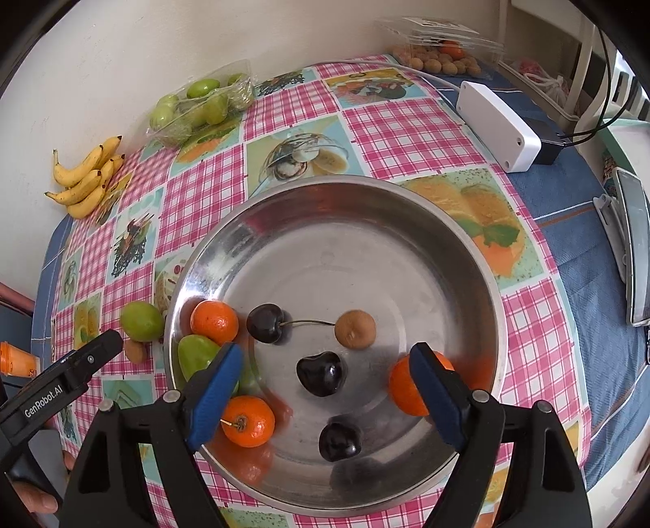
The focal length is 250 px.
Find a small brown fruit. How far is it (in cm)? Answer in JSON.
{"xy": [355, 329], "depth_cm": 14.9}
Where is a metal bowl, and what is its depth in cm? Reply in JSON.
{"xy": [321, 248], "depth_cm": 19.6}
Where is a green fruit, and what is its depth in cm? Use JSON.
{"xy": [141, 319], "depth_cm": 18.2}
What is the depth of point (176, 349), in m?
0.165
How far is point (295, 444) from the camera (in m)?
0.152
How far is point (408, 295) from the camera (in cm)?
17.1
